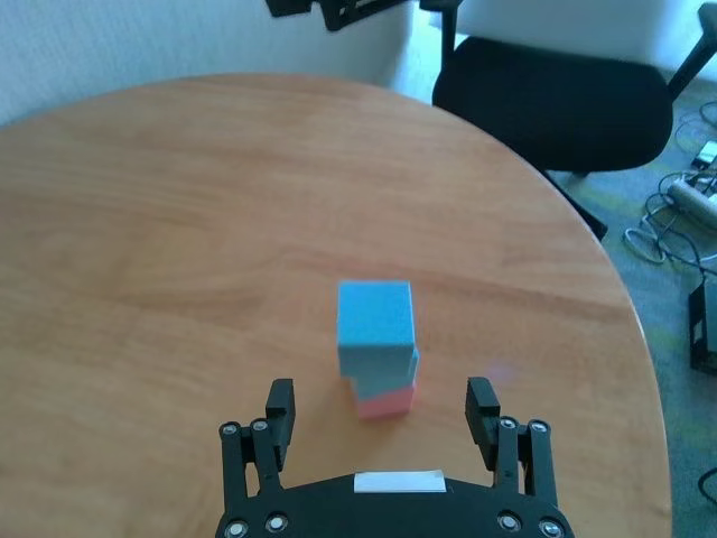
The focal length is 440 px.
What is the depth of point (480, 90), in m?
1.01
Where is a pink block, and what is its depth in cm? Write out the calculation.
Position in the image: (394, 402)
Opposite edges: (357, 412), (412, 396)
Size in the image = √((412 - 357)² + (412 - 396)²) = 57 px
Physical size ≈ 3.1 cm
Depth = focal length · physical size / size in the image = 440 · 3.1 / 57 = 23.9 cm
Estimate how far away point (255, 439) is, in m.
0.14
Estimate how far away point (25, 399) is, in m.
0.25
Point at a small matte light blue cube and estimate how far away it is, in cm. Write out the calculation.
Position in the image: (374, 324)
Opposite edges: (376, 281), (376, 374)
Size in the image = 374 - 281 = 93 px
Physical size ≈ 4.0 cm
Depth = focal length · physical size / size in the image = 440 · 4.0 / 93 = 18.9 cm
